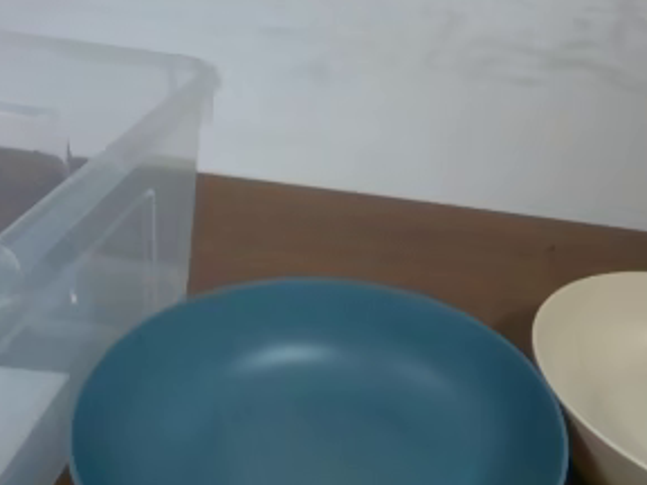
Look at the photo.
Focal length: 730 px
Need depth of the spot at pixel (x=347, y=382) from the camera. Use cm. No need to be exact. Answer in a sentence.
From where the picture was taken, the spot at pixel (x=347, y=382) is about 38 centimeters away.
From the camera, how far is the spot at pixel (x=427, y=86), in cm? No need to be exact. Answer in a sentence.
From the viewpoint of this photo, the spot at pixel (x=427, y=86) is 58 centimeters away.
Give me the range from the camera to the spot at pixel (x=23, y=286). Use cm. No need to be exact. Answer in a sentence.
The spot at pixel (x=23, y=286) has a depth from the camera of 25 centimeters.
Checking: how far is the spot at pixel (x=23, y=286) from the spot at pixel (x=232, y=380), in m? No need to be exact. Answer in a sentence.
In the real scene, the spot at pixel (x=23, y=286) and the spot at pixel (x=232, y=380) are separated by 0.15 meters, point to point.
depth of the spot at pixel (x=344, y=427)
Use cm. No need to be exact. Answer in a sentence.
The estimated depth of the spot at pixel (x=344, y=427) from the camera is 36 centimeters.
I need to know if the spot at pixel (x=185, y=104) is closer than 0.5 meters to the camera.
Yes
